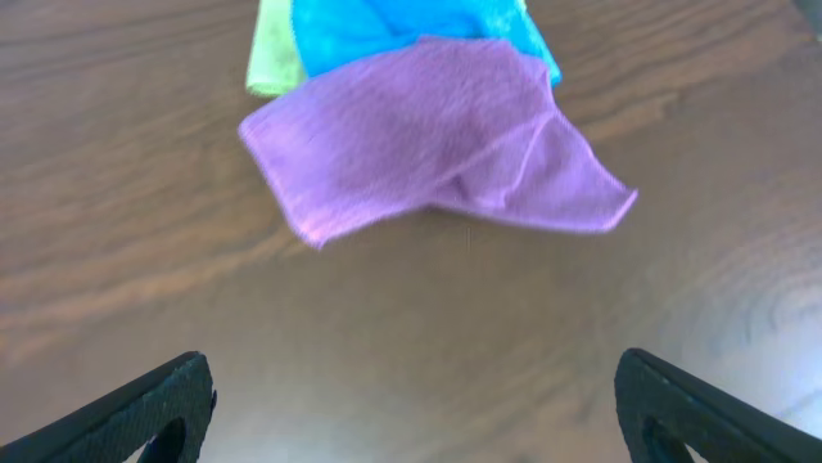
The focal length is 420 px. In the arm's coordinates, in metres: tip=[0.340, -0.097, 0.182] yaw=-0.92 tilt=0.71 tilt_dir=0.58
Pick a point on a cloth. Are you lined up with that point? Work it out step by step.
Cloth: pixel (392, 139)
Spot straight below the gripper: (389, 360)
Gap right in the image ≈ -0.002 m
Gap up in the image ≈ 0.138 m
Image right, in the arm's axes = (cos(yaw), sin(yaw)) = (cos(-0.92), sin(-0.92)) = (0.606, -0.796)
Image up, in the arm's axes = (-sin(yaw), cos(yaw)) = (0.796, 0.606)
Move = gap right × image right + gap up × image up = -0.002 × (0.606, -0.796) + 0.138 × (0.796, 0.606) = (0.109, 0.085) m
Goal = tip + move = (0.340, -0.097) + (0.109, 0.085) = (0.449, -0.012) m
Distance to move = √(0.109² + 0.085²) = 0.138 m
Lined up (within 0.02 m)? 0.138 ≥ 0.02, so no
